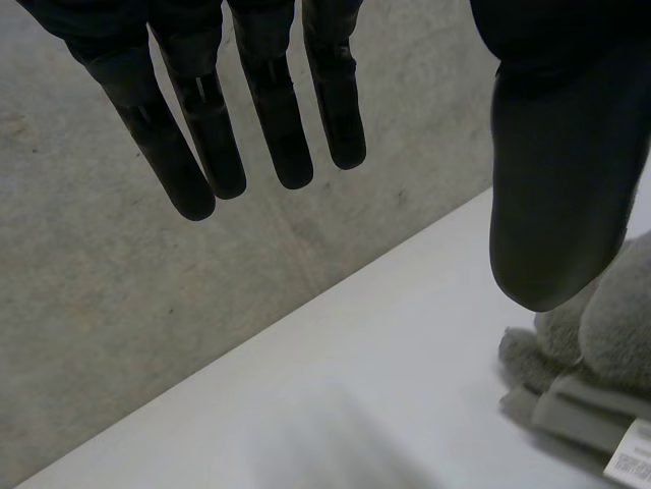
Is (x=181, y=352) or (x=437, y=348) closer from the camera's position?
(x=437, y=348)

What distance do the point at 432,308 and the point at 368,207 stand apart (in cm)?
25.6

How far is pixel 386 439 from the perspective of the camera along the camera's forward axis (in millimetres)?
342

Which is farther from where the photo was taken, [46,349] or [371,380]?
[46,349]

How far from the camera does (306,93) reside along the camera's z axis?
626 mm

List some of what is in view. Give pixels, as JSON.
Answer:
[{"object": "white label", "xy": [636, 464]}, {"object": "towel", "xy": [610, 326]}]

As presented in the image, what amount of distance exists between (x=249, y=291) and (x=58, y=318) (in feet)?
0.852

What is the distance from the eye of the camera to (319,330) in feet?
1.813

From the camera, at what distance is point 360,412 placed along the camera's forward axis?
0.380 m

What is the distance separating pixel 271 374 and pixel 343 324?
11.4cm

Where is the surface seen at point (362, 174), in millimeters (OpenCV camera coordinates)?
(61, -124, 679)

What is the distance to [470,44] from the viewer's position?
0.738 meters

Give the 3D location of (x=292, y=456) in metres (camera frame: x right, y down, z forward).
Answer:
(-0.031, 0.192, 0.366)

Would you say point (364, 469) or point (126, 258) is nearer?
point (364, 469)

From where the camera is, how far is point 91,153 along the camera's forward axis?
0.533 metres

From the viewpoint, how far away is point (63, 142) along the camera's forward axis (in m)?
0.521

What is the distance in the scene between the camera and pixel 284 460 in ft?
1.196

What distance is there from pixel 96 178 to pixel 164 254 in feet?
0.441
